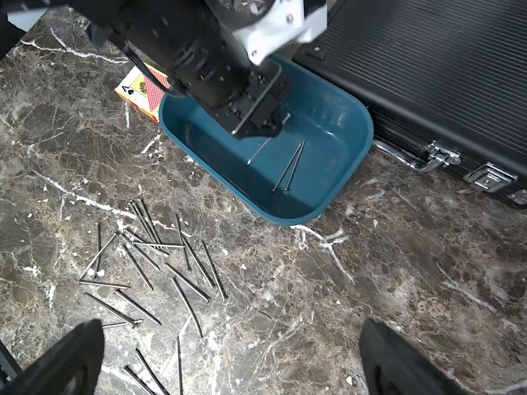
To aim at the black ribbed case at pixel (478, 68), where should the TCP go, across and up or down? No need to be exact.
=> 266 mm right, 61 mm up
After going 310 mm forward, am I still short of the black ribbed case? Reply YES or NO.
=> NO
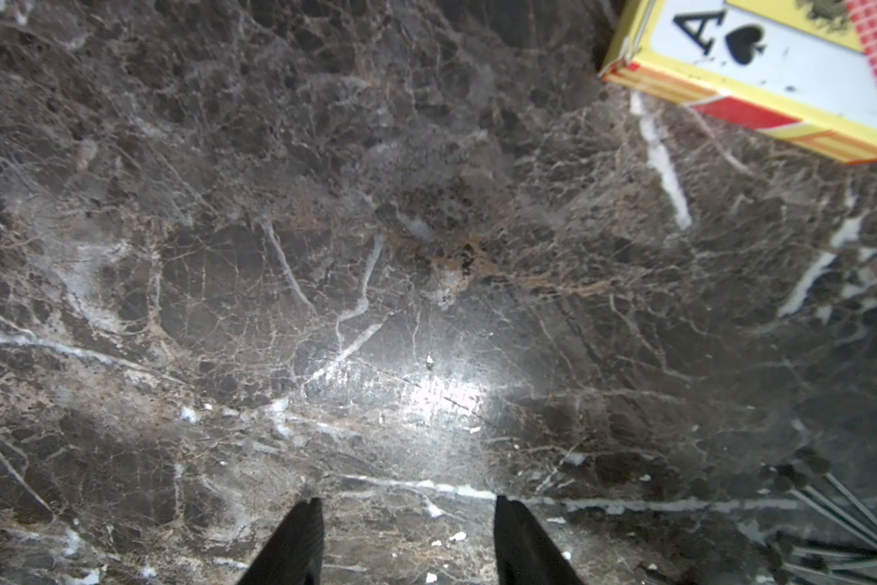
To aim at the box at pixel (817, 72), where should the TCP go, across and up or down? No need to be exact.
=> 115 mm right, 99 mm up
After going 100 mm forward, am I still short of the box? Reply YES or NO.
=> NO
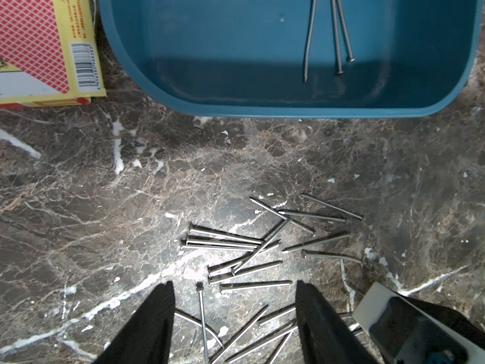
To aim at the box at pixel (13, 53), where should the TCP go, across and up or down? No need to be exact.
=> 139 mm left, 86 mm up
After going 40 mm forward, am I still short of the box? Reply YES or NO.
=> YES
